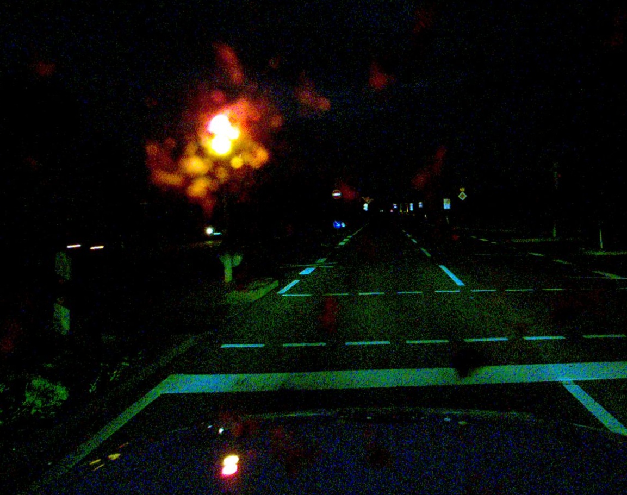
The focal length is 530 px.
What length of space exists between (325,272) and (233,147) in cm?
418

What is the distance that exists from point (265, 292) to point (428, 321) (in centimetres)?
388

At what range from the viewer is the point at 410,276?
12.1 metres

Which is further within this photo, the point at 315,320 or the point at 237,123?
the point at 237,123

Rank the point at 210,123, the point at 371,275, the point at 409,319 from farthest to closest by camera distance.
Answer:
the point at 371,275 → the point at 210,123 → the point at 409,319

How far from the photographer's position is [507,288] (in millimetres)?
9905

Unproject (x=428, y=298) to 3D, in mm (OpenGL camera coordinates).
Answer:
(1974, -877, -9021)

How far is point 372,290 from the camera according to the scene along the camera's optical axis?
33.0ft

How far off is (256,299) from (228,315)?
1551 mm

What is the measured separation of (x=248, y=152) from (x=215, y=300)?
3.32m

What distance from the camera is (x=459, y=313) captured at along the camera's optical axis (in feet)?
25.2

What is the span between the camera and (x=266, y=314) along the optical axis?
8.08 meters

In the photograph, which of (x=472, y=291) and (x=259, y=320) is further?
(x=472, y=291)

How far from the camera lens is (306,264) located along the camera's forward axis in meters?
15.7

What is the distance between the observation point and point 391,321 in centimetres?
742

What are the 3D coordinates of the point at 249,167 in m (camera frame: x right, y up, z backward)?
(-1.34, 1.65, -11.16)

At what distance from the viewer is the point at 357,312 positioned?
8.02m

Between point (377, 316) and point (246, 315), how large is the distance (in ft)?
6.45

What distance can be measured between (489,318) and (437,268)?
6.55 m

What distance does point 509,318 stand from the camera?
7.10m

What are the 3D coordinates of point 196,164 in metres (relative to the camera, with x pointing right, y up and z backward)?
(-2.31, 1.62, -10.66)

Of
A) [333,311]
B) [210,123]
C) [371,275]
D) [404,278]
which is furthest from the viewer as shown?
[371,275]

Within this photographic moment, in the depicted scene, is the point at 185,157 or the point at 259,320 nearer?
the point at 259,320
